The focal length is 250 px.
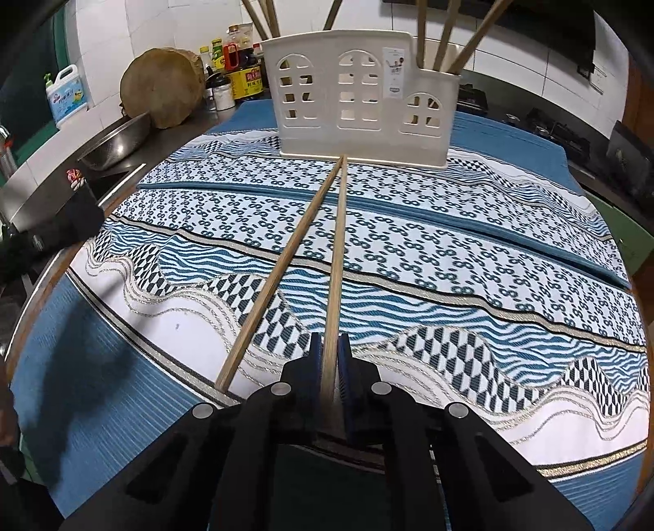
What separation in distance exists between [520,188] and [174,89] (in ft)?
2.780

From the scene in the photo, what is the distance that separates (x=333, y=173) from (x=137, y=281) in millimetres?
205

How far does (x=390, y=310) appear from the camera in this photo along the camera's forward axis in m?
0.141

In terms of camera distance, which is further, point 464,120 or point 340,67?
point 464,120

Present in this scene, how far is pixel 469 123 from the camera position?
31.1 centimetres

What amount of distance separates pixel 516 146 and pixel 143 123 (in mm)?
896

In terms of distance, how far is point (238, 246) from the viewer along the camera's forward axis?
182 millimetres

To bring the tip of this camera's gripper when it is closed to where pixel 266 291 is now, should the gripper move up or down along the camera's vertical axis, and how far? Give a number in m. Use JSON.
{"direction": "up", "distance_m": 0.028}

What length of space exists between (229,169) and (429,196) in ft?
0.716

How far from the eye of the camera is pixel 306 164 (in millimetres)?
248

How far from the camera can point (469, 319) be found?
13.0cm

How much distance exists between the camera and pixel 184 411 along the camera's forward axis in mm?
111

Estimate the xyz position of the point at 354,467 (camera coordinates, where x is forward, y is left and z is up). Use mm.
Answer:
(92, -13, -88)

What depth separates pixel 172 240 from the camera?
191 mm

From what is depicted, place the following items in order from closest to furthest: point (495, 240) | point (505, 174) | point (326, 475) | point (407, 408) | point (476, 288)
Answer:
point (407, 408) < point (326, 475) < point (476, 288) < point (495, 240) < point (505, 174)

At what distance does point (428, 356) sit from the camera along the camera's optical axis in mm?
122

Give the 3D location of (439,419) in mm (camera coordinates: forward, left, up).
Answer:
(66, -37, -46)

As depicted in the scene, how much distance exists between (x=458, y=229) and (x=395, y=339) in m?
0.108

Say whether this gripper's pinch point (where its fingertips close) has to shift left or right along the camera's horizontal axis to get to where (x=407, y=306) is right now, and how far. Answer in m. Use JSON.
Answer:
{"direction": "right", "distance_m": 0.046}

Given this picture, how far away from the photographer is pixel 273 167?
24.9cm

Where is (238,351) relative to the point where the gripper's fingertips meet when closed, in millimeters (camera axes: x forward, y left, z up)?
(2, 50, -4)

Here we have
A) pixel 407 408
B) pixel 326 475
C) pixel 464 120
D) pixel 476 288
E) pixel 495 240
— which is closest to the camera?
pixel 407 408

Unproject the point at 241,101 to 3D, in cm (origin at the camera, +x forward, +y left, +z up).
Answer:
(62.4, 26.9, 56.4)

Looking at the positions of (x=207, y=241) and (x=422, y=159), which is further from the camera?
(x=422, y=159)

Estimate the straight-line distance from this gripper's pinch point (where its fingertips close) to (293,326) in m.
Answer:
0.023

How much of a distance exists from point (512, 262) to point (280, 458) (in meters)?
0.198

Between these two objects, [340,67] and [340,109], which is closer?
[340,67]
